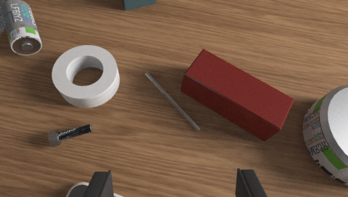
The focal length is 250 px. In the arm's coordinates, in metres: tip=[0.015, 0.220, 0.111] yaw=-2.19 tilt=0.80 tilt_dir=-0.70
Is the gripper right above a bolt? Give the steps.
Bolt: at (67, 134)
Where the gripper would land if it went straight down: (168, 193)
Gap right in the picture ≈ -0.083 m
Gap up in the picture ≈ 0.044 m
Picture right, in the arm's axes = (cos(yaw), sin(yaw)) = (cos(-2.19), sin(-2.19)) = (-0.580, -0.814)
Picture up, in the arm's axes = (-sin(yaw), cos(yaw)) = (0.814, -0.580)
Move = gap right × picture right + gap up × picture up = -0.083 × (-0.580, -0.814) + 0.044 × (0.814, -0.580) = (0.084, 0.042) m
Target = tip + move = (0.015, 0.220) + (0.084, 0.042) = (0.099, 0.262) m
Length of the move = √(0.084² + 0.042²) = 0.094 m
Lined up (within 0.02 m)? 0.094 ≥ 0.02, so no
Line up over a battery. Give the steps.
Battery: at (21, 27)
Where the gripper would land if it went straight down: (168, 193)
Gap right in the picture ≈ -0.136 m
Gap up in the picture ≈ 0.140 m
Picture right, in the arm's axes = (cos(yaw), sin(yaw)) = (cos(-2.19), sin(-2.19)) = (-0.580, -0.814)
Picture up, in the arm's axes = (-sin(yaw), cos(yaw)) = (0.814, -0.580)
Move = gap right × picture right + gap up × picture up = -0.136 × (-0.580, -0.814) + 0.140 × (0.814, -0.580) = (0.193, 0.030) m
Target = tip + move = (0.015, 0.220) + (0.193, 0.030) = (0.208, 0.250) m
Length of the move = √(0.193² + 0.030²) = 0.195 m
Already lined up (within 0.02 m)? 0.195 ≥ 0.02, so no
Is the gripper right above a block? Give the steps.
Block: at (236, 95)
Where the gripper would land if it went straight down: (168, 193)
Gap right in the picture ≈ 0.055 m
Gap up in the picture ≈ 0.071 m
Picture right, in the arm's axes = (cos(yaw), sin(yaw)) = (cos(-2.19), sin(-2.19)) = (-0.580, -0.814)
Picture up, in the arm's axes = (-sin(yaw), cos(yaw)) = (0.814, -0.580)
Move = gap right × picture right + gap up × picture up = 0.055 × (-0.580, -0.814) + 0.071 × (0.814, -0.580) = (0.026, -0.086) m
Target = tip + move = (0.015, 0.220) + (0.026, -0.086) = (0.041, 0.134) m
Length of the move = √(0.026² + (-0.086)²) = 0.090 m
Lined up (within 0.02 m)? 0.090 ≥ 0.02, so no
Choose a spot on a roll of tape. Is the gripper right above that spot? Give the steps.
Roll of tape: at (79, 63)
Where the gripper would land if it went straight down: (168, 193)
Gap right in the picture ≈ -0.083 m
Gap up in the picture ≈ 0.114 m
Picture right, in the arm's axes = (cos(yaw), sin(yaw)) = (cos(-2.19), sin(-2.19)) = (-0.580, -0.814)
Picture up, in the arm's axes = (-sin(yaw), cos(yaw)) = (0.814, -0.580)
Move = gap right × picture right + gap up × picture up = -0.083 × (-0.580, -0.814) + 0.114 × (0.814, -0.580) = (0.141, 0.001) m
Target = tip + move = (0.015, 0.220) + (0.141, 0.001) = (0.156, 0.221) m
Length of the move = √(0.141² + 0.001²) = 0.141 m
Lined up (within 0.02 m)? 0.141 ≥ 0.02, so no
